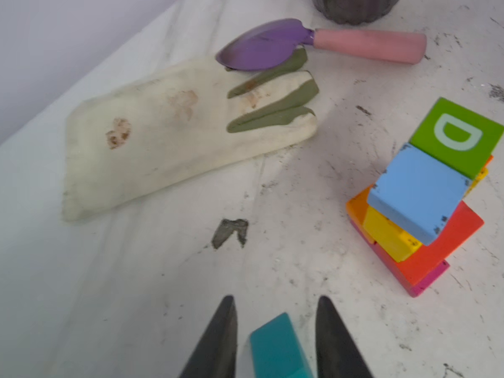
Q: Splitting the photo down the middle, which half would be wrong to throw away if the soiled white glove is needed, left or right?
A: Left.
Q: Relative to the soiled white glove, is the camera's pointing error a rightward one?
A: Yes.
